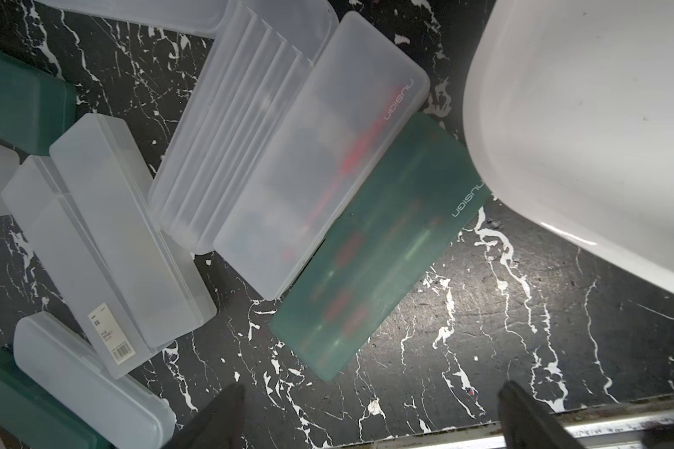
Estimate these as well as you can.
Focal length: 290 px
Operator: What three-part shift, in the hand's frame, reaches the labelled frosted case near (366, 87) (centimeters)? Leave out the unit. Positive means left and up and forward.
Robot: (0.8, 7.8, 15.1)
